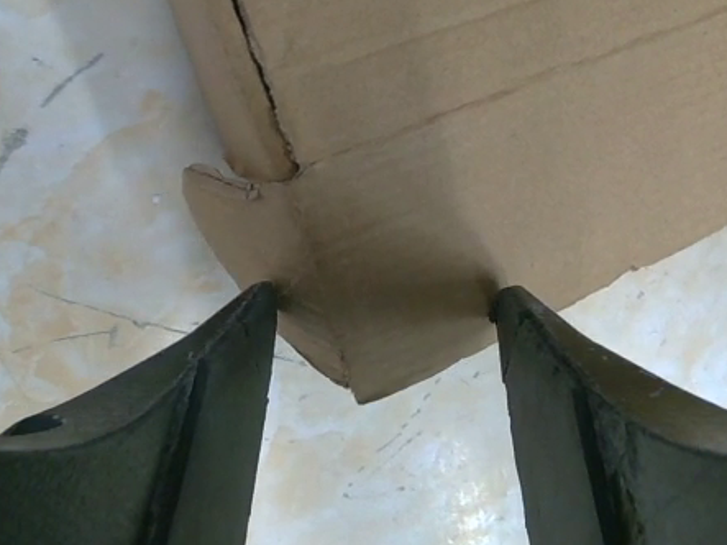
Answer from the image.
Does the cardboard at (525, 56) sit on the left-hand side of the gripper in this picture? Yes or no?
no
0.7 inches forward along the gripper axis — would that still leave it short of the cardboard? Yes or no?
yes
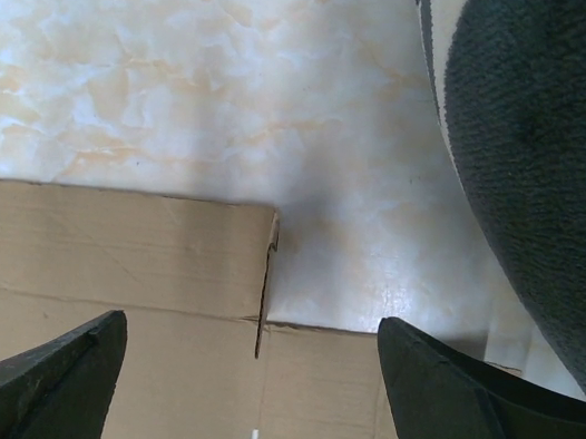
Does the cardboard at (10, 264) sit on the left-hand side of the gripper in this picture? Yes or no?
yes
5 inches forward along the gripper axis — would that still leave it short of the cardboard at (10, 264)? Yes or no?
no
